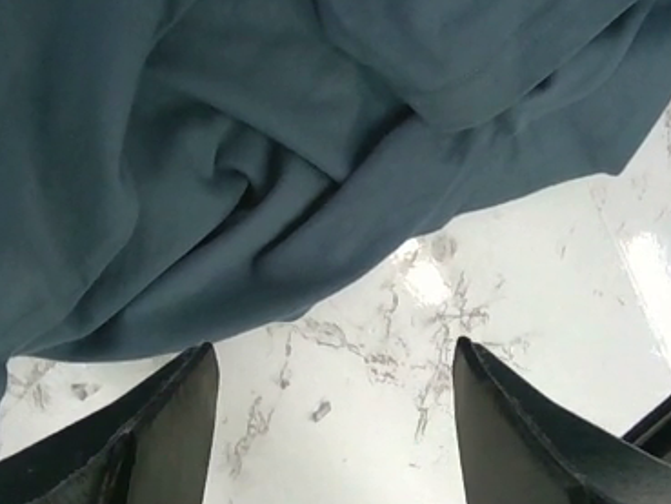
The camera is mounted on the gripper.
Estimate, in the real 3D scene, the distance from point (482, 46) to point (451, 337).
14.3 cm

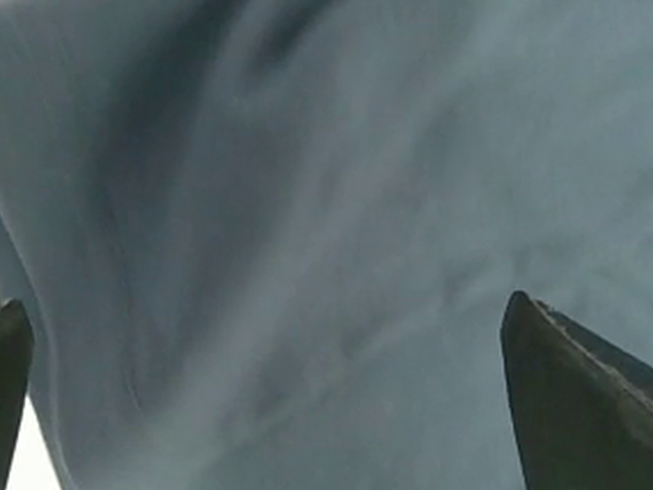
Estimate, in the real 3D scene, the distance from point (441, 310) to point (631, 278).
5.7 cm

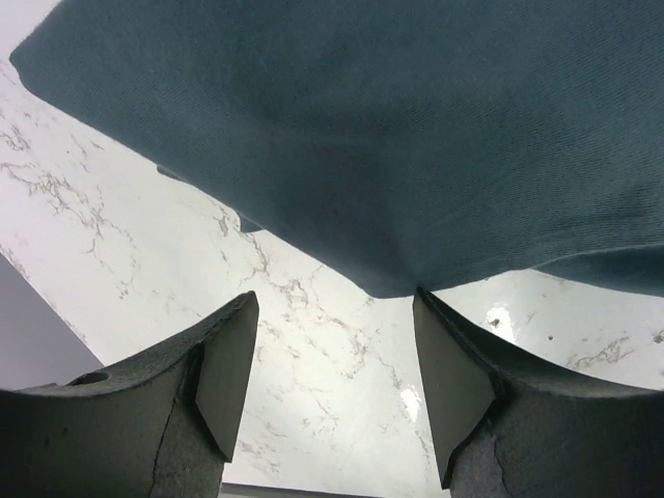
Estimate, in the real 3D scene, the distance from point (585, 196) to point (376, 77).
6.9 cm

